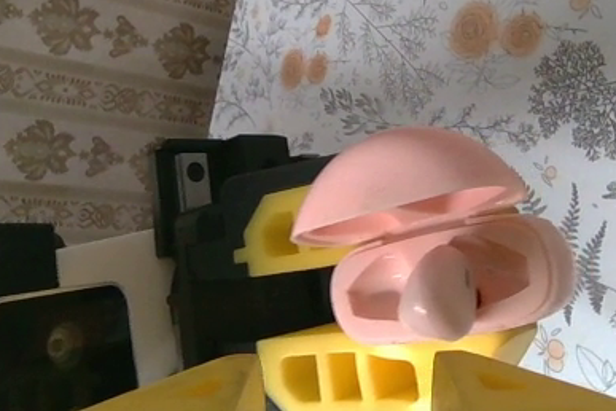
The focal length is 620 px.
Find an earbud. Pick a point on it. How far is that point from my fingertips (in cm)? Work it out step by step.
Where the fingertips would meet: pixel (348, 379), depth ~ 9.3 cm
Earbud: pixel (440, 293), depth ~ 10.7 cm
Ahead = object depth - fingertip depth = 10.7 - 9.3 = 1.4 cm
Right of the fingertips ~ 1.6 cm
Down from the fingertips ~ -1.0 cm
Straight-line distance = sqrt(ahead**2 + right**2 + down**2) = sqrt(1.4**2 + 1.6**2 + (-1.0)**2) = 2.3 cm
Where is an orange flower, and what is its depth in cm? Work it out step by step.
Location: (471, 32)
Edges: (471, 2), (471, 58)
Size in pixels = 58 - 2 = 56 px
Actual size ~ 3.9 cm
Depth = focal length * actual size / size in pixels = 620 * 3.9 / 56 = 43.2 cm
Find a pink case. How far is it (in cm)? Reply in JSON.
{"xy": [448, 263], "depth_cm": 11.0}
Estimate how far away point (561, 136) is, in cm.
36.3
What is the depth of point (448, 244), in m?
0.118
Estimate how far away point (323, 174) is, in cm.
11.9
